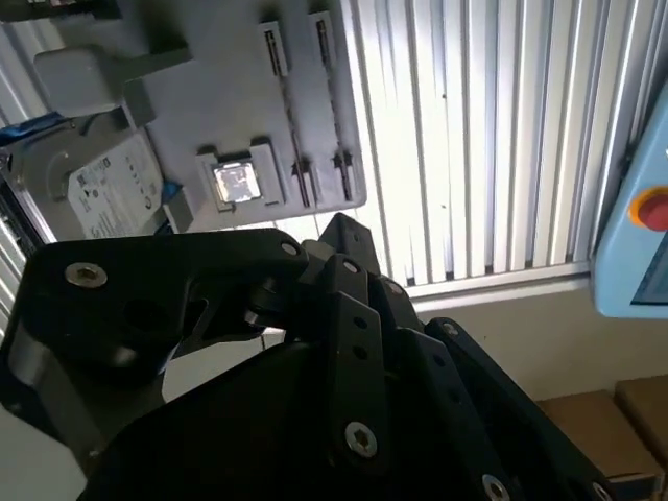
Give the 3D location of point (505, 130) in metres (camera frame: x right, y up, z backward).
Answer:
(0.145, 0.100, -0.345)

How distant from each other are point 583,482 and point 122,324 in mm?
88

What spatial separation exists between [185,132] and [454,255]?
0.27 metres

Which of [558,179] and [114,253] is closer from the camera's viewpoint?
[114,253]

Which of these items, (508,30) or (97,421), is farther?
(508,30)

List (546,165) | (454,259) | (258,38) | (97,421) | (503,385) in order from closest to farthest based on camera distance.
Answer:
(97,421) < (503,385) < (258,38) < (546,165) < (454,259)

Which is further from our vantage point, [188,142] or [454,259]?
[454,259]

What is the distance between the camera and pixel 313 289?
0.11 metres

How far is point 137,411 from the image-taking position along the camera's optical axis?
0.07 m

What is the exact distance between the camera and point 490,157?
35.7 centimetres

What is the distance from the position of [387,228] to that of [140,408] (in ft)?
1.11

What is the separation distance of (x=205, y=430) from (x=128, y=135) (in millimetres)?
303

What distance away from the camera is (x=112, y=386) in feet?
0.22

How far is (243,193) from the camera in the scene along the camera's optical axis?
0.35 meters

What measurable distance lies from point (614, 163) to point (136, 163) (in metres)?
0.40

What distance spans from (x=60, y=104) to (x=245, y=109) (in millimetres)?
152

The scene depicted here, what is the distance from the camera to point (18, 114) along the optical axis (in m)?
0.34

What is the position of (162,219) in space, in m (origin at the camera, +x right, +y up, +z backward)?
(-0.143, 0.025, -0.344)

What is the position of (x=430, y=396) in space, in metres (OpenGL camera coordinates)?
(0.019, -0.028, -0.079)

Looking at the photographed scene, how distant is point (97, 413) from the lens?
0.203 ft

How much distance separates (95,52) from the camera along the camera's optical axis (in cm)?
18.9

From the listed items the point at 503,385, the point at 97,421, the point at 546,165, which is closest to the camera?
the point at 97,421

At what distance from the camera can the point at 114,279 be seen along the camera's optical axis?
0.07 metres
